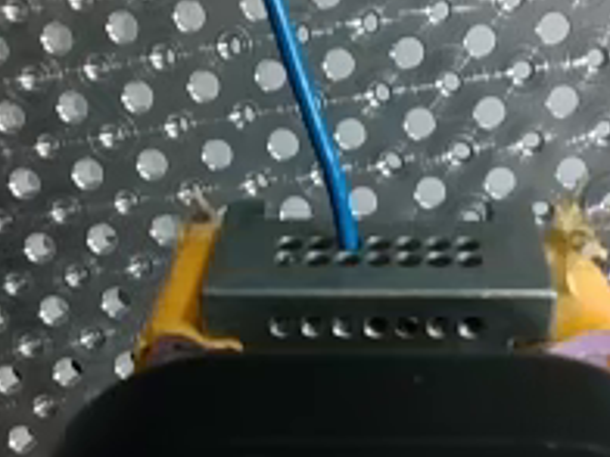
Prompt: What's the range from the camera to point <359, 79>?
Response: The depth is 262 millimetres.

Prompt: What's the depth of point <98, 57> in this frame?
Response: About 276 millimetres.

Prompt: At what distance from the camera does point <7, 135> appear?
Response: Depth: 287 millimetres.

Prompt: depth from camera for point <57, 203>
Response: Close to 289 millimetres.

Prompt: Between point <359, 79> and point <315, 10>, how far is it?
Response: It comes to 23 millimetres.

